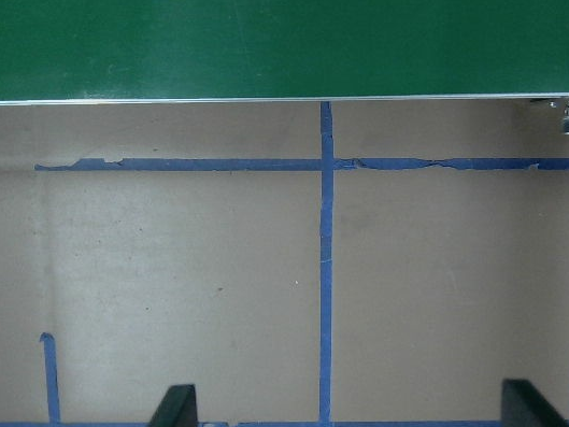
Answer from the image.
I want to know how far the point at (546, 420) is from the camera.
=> It's 11.7 centimeters away.
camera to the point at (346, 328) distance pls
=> The depth is 45.2 centimeters.
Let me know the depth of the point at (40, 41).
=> That's 35.8 centimeters.
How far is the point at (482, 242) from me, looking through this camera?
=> I'd say 43.6 centimeters.
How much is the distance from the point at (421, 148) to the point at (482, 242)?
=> Estimated: 10.0 centimeters.
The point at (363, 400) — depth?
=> Around 46.1 centimeters.
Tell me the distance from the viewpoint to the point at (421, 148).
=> I'd say 42.7 centimeters.
